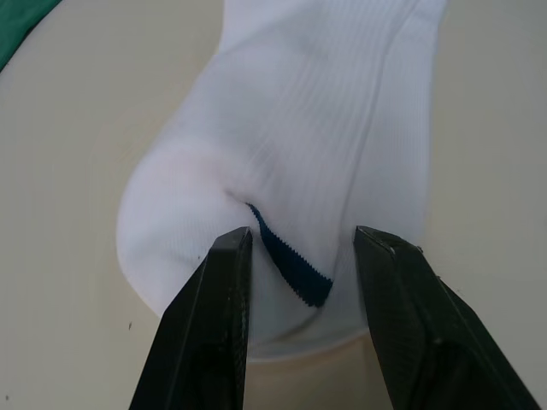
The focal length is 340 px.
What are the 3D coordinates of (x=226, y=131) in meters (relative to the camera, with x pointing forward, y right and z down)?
(0.110, -0.015, -0.024)

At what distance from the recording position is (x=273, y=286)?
0.093 metres

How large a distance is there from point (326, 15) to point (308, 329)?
0.125 meters

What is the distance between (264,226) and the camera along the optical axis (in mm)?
97

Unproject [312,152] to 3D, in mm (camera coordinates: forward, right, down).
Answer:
(107, 12, -17)

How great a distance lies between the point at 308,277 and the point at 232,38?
0.371 feet

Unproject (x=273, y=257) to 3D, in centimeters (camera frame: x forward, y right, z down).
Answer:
(9.5, 0.0, 1.5)

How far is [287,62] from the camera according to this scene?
129mm

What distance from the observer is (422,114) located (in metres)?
0.116

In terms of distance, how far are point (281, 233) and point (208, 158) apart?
3.3 cm

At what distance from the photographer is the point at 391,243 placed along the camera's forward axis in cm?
7.8

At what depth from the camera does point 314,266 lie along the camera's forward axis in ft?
0.309

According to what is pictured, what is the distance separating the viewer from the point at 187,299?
0.219ft

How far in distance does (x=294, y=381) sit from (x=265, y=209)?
0.154ft

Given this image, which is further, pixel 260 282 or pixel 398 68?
pixel 398 68

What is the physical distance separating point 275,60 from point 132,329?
0.355 feet

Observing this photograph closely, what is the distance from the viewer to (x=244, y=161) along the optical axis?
10.4cm

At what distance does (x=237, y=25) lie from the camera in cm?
15.8

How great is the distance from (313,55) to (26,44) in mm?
225

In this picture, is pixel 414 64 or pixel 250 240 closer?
pixel 250 240

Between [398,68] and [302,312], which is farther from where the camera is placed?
[398,68]
